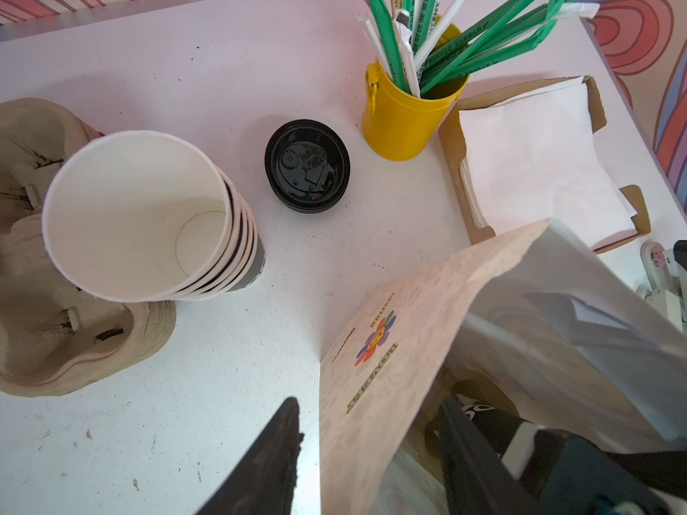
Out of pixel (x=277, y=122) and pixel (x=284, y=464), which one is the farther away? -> Pixel (x=277, y=122)
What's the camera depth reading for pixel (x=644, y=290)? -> Approximately 370 millimetres
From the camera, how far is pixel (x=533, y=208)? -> Approximately 337 millimetres
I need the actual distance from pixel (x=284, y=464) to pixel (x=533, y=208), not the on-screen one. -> Approximately 376 millimetres
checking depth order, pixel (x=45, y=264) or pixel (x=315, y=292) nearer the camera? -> Pixel (x=45, y=264)
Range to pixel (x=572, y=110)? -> Approximately 356 millimetres
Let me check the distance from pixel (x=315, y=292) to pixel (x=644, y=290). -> Approximately 455 millimetres
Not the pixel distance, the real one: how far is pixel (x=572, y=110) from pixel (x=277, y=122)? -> Approximately 387 millimetres
